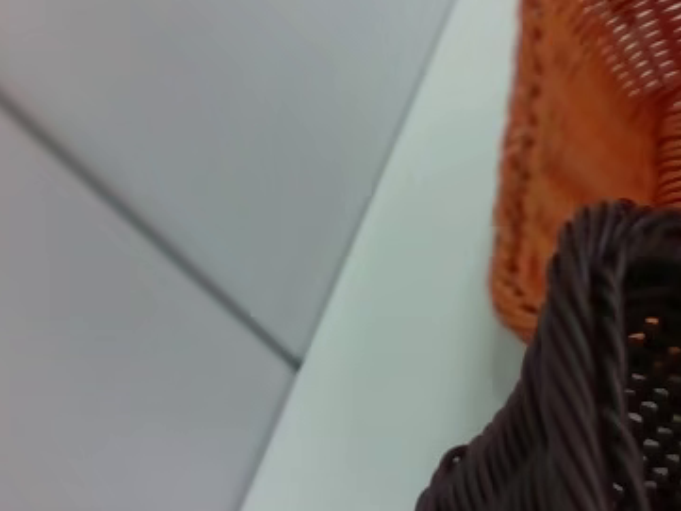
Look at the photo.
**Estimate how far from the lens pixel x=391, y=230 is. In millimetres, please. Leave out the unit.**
560

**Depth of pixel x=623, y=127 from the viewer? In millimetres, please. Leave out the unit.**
476

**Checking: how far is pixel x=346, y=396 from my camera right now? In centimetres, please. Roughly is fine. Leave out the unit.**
52

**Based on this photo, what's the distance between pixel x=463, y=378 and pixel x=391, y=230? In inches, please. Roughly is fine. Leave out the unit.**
4

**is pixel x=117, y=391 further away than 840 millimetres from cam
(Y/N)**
N.

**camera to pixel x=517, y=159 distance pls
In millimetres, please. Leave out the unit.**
412

